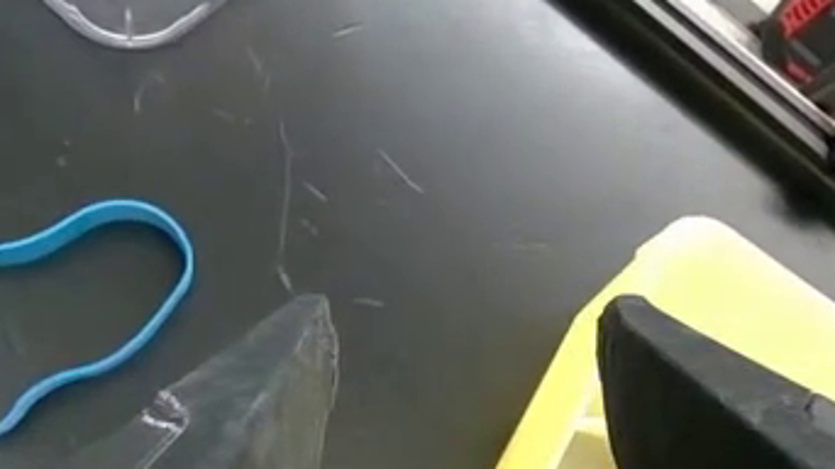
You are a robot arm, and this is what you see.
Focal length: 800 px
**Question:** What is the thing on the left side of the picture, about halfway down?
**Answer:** A blue rubbery band

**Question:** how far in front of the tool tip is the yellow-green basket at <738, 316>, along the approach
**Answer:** 13.6 cm.

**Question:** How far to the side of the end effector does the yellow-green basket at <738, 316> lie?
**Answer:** Right 10.0 cm.

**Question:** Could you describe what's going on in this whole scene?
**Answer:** Two dark gripper fingers reach in from the bottom over a scuffed, dark tabletop. A curved blue band lies on the left, a clear rounded edge shows at the top left, and a pale yellow container sits at the lower right. A metal rail and something black and red are partly visible in the top right corner.

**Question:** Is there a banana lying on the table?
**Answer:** No, there is no banana in view.

